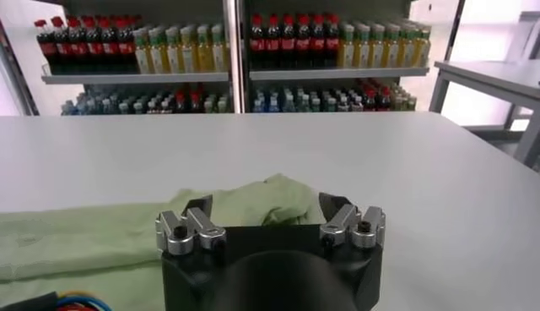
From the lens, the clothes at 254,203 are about 307 millimeters away.
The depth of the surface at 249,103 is 1350 millimeters.
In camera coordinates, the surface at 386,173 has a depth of 396 millimeters.
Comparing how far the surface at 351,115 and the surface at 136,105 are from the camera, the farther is the surface at 136,105.
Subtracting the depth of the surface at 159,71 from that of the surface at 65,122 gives -766 millimeters.
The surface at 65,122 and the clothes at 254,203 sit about 500 millimeters from each other.
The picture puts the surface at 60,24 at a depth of 1286 millimeters.
